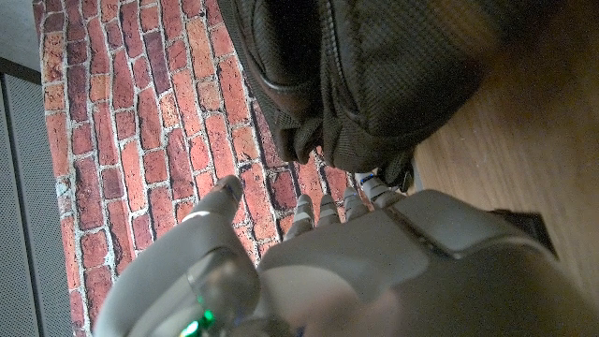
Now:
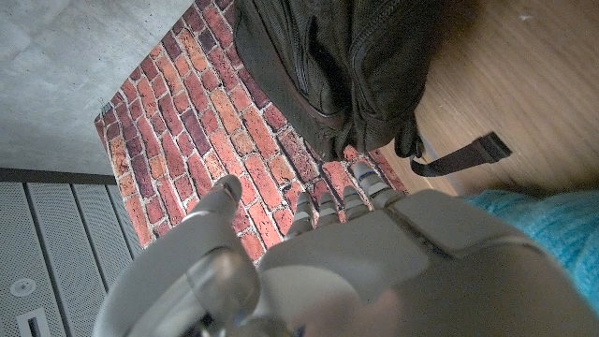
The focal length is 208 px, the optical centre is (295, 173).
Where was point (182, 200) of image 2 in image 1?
[120, 139]
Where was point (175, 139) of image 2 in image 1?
[131, 62]
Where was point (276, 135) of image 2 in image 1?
[251, 101]
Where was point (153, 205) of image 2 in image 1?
[81, 132]
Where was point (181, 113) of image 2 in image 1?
[144, 33]
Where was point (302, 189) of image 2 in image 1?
[263, 175]
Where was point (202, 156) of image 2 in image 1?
[158, 95]
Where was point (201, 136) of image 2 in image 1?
[163, 69]
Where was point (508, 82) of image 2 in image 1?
out of view
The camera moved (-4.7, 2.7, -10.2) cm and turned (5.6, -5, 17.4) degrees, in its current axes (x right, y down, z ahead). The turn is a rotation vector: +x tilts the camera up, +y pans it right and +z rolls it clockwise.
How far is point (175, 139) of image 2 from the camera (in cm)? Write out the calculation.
Same point in image 1: (131, 62)
Lens distortion: small, but non-square pixels can throw off triangulation
Estimated depth: about 81.0 cm
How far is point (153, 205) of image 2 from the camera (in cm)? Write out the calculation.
Same point in image 1: (81, 132)
Lens distortion: small
Without the rotation = (81, 132) rotated by (-5.6, 5, -17.4) degrees = (116, 213)
Shift in x = 116 - 153 = -37 px
Pixels from centre = 116 - 295 = -179 px
Depth = (focal length * move right - pixels from centre * move ahead) / shift = (208 * (-4.7) - (-179) * (-10.2)) / (-37) = (-977.6 - 1825.8) / (-37) = -2803.4 / (-37) = 75.8 cm
